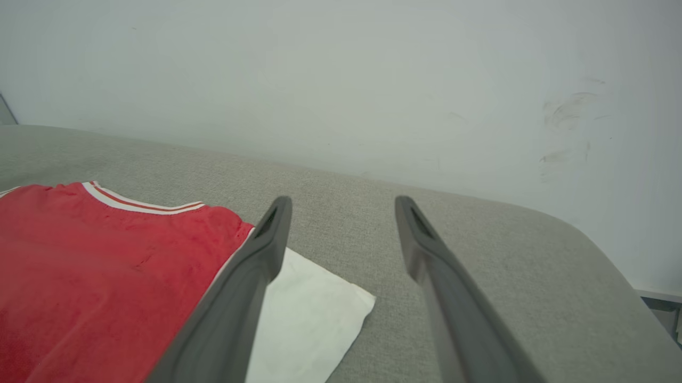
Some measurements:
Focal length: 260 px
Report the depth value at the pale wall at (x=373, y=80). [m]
0.473
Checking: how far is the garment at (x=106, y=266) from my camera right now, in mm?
198
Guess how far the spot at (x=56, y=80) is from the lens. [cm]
61.1
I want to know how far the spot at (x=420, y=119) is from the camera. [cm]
49.5
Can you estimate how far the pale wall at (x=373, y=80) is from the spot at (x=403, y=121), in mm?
96
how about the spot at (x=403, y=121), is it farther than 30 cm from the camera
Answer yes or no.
yes
